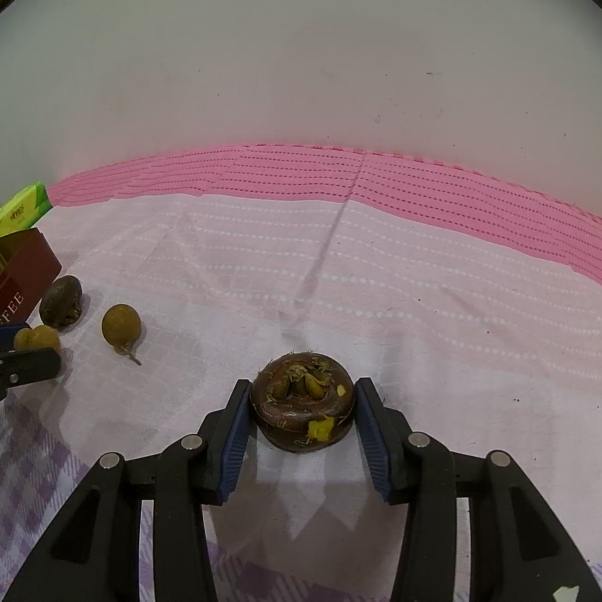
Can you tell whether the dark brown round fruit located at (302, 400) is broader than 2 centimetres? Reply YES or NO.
YES
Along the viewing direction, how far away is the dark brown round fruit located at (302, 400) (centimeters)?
10.5
